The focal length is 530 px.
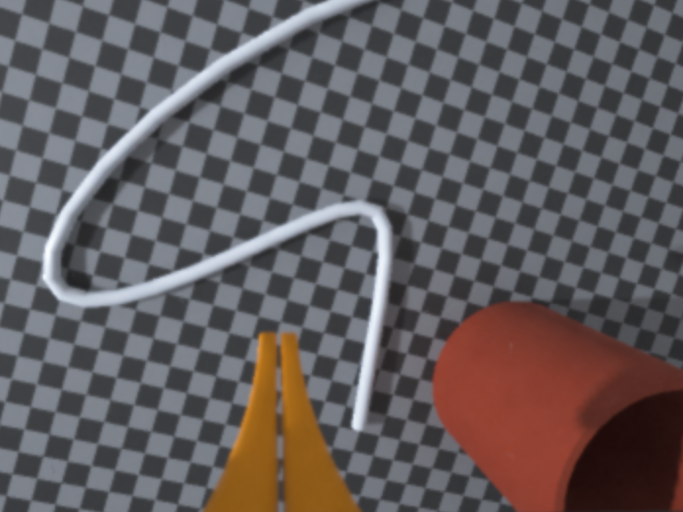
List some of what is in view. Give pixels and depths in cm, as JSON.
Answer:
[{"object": "mug", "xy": [566, 387], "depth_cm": 17.7}]

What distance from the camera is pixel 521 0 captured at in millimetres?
218

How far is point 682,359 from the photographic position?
0.892 feet

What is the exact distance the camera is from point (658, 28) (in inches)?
9.28

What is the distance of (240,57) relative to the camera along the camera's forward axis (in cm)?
18.8

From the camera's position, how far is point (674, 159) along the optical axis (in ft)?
0.820

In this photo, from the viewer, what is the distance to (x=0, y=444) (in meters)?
0.198

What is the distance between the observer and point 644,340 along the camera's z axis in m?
0.264

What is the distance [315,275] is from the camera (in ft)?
0.714
